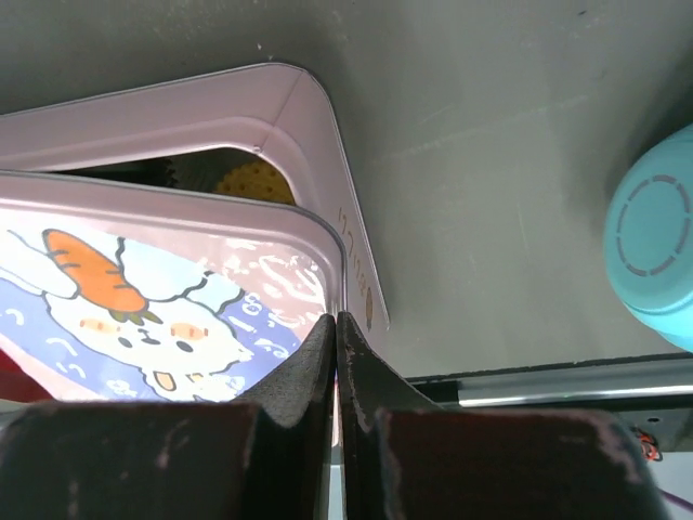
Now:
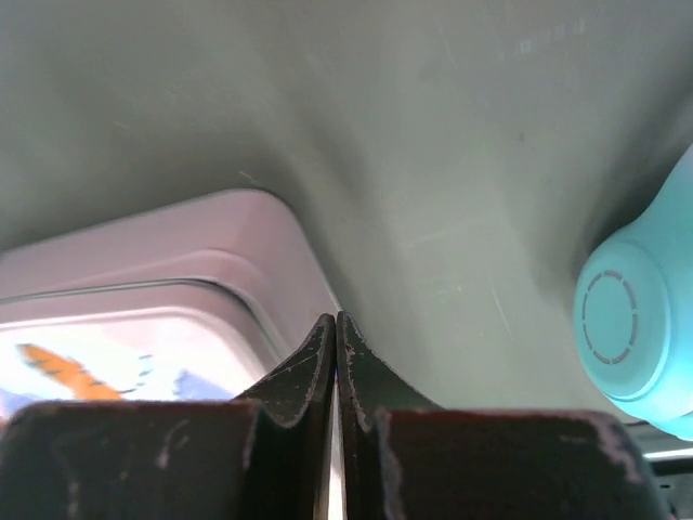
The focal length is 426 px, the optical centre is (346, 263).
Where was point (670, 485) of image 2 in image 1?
[659, 419]
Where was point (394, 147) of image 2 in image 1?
[434, 20]
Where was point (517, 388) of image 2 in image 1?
[525, 315]
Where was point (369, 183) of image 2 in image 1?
[400, 65]
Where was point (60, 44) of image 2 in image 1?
out of view
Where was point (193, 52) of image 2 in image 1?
out of view
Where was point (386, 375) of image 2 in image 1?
on the gripper
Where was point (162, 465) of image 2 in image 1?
on the gripper
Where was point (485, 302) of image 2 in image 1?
[508, 217]
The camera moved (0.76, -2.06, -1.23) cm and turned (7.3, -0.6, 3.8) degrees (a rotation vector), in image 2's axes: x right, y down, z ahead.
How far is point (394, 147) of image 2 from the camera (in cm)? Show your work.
In image 1: (434, 20)
Lens distortion: small
With the camera's turn undone = (434, 20) rotated by (-7.3, 0.6, -3.8) degrees = (420, 82)
Disparity in y = 82 − 147 = -65 px
Pixels from centre = 82 − 263 = -181 px
Depth = (focal length × move down − pixels from centre × move ahead) ÷ disparity = (426 × (-2.06) − (-181) × (-1.23)) ÷ (-65) = (-877.56 − 222.63) ÷ (-65) = -1100.19 ÷ (-65) = 16.9 cm
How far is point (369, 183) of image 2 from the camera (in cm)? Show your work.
In image 1: (400, 65)
Lens distortion: small
With the camera's turn undone = (400, 65) rotated by (-7.3, 0.6, -3.8) degrees = (391, 124)
Disparity in y = 124 − 183 = -59 px
Pixels from centre = 124 − 263 = -139 px
Depth = (focal length × move down − pixels from centre × move ahead) ÷ disparity = (426 × (-2.06) − (-139) × (-1.23)) ÷ (-59) = (-877.56 − 170.97) ÷ (-59) = -1048.53 ÷ (-59) = 17.8 cm
